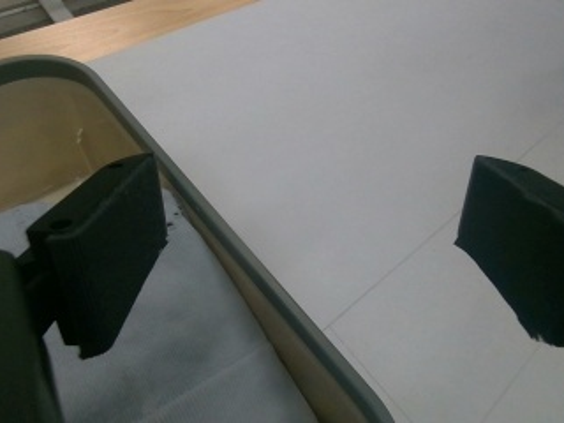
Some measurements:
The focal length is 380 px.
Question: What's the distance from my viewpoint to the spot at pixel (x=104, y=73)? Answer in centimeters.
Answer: 32.8 cm.

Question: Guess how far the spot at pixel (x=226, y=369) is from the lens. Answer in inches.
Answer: Approximately 5.7 in.

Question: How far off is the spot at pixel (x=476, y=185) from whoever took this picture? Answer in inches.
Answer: Depth: 3.7 in.

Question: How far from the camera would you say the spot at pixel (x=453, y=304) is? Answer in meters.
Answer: I'd estimate 0.242 m.

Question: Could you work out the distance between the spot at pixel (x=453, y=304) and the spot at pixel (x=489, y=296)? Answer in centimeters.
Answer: 2.6 cm or so.

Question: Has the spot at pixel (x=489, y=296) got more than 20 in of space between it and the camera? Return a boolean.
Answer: False

